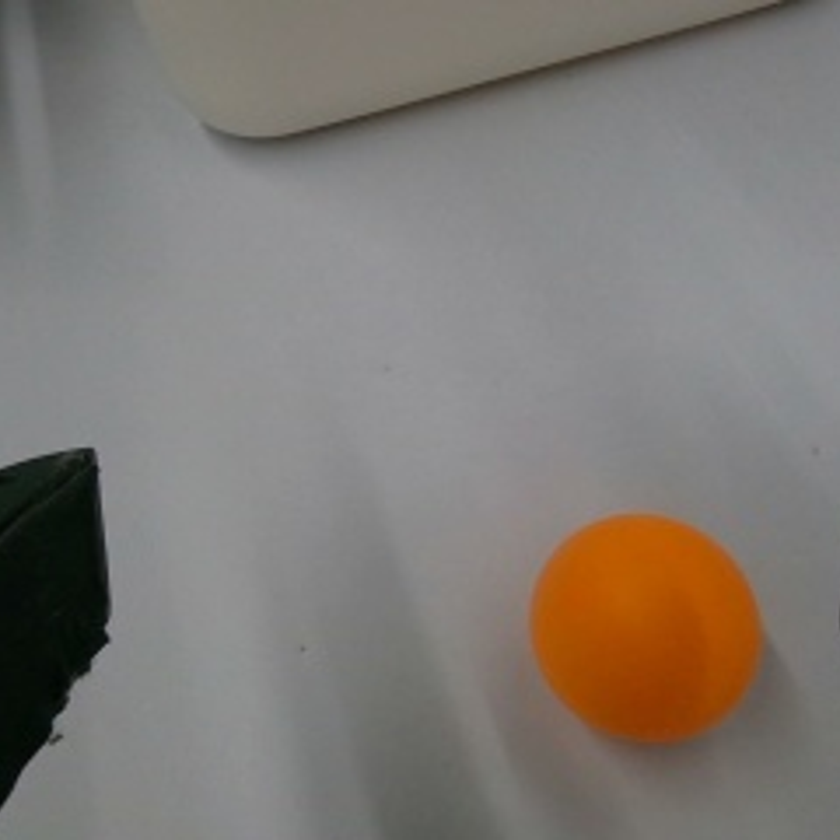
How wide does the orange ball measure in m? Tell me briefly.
About 0.038 metres.
